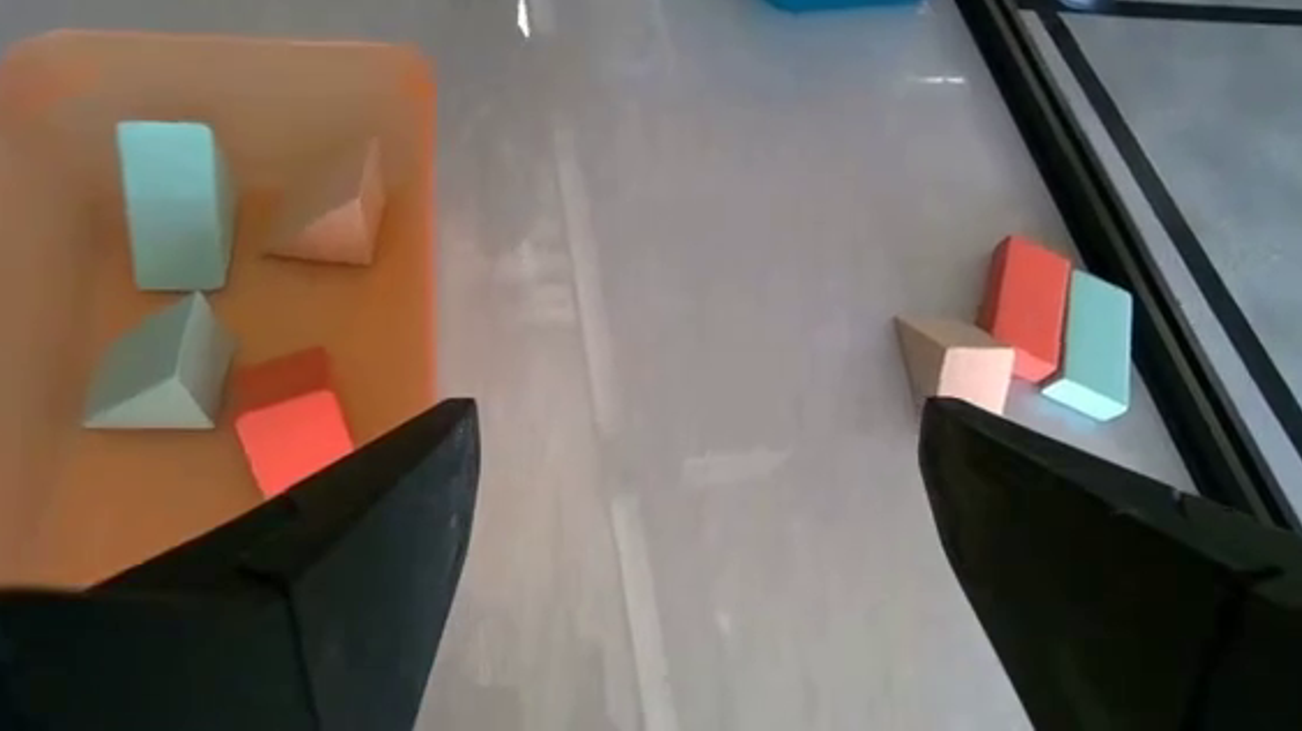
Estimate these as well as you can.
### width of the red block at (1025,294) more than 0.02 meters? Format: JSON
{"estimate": true}

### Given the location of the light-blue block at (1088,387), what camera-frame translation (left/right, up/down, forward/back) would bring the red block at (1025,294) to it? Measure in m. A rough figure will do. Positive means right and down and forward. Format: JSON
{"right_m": 0.02, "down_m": 0.04, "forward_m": -0.02}

